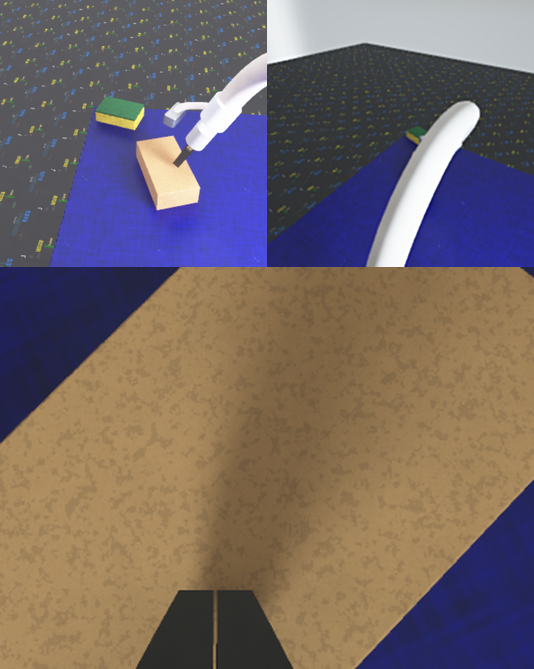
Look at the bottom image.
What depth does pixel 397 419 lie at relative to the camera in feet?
0.36

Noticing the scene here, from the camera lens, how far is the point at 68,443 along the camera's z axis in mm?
112

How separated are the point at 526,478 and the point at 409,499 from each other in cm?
2.5

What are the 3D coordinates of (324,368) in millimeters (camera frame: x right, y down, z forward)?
(13, -23, 112)

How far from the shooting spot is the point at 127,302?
16.4 centimetres

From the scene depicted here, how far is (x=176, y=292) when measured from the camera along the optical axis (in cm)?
11.5

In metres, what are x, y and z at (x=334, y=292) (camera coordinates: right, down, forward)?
(0.015, -0.041, 0.114)

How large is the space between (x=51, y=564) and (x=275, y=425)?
59 millimetres

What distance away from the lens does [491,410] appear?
0.362 feet

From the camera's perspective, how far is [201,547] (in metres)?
0.11

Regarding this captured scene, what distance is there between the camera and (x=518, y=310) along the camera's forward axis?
11.2cm

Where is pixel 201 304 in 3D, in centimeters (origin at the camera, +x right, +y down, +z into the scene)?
(-1.5, -3.8, 11.4)

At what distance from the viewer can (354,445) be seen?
0.362 ft

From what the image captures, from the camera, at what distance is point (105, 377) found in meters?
0.11
